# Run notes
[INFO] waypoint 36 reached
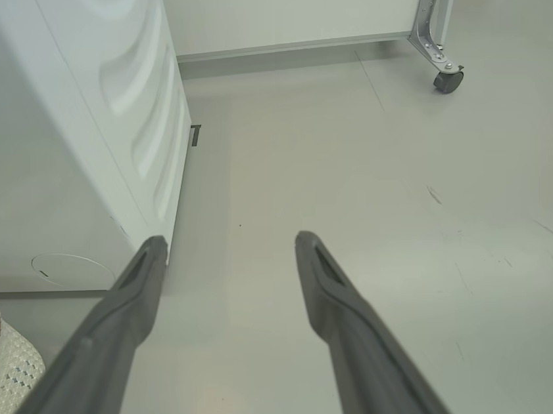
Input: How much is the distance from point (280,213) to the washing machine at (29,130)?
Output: Approximately 16.4 inches.
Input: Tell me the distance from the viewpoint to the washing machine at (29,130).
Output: Approximately 9.2 inches.
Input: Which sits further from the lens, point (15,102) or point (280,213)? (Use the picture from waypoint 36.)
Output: Point (280,213).
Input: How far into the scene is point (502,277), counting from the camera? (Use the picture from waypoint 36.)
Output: Approximately 20.1 inches.
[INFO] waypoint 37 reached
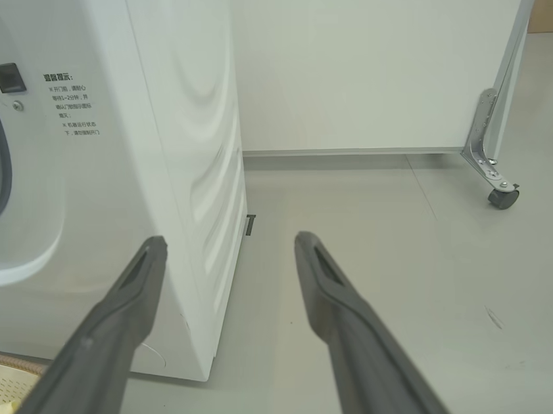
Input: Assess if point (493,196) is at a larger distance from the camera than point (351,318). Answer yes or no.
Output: Yes.
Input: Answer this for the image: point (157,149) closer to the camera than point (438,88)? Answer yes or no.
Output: Yes.
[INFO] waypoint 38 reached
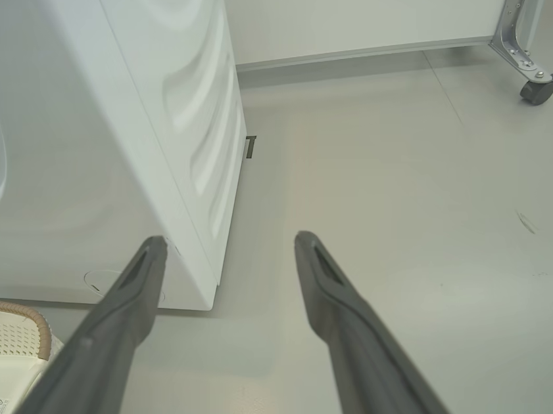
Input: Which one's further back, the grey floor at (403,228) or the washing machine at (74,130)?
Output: The grey floor.
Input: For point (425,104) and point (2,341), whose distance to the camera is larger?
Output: Point (425,104).
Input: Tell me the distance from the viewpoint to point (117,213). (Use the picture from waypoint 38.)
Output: Approximately 11.5 inches.
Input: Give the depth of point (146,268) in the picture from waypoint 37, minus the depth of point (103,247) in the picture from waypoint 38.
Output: -9.9 inches.
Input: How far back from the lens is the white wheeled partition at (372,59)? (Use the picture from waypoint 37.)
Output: Approximately 30.2 inches.
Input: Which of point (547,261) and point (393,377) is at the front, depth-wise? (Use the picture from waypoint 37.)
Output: Point (393,377).
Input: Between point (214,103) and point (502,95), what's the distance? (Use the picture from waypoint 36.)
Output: Approximately 26.5 inches.
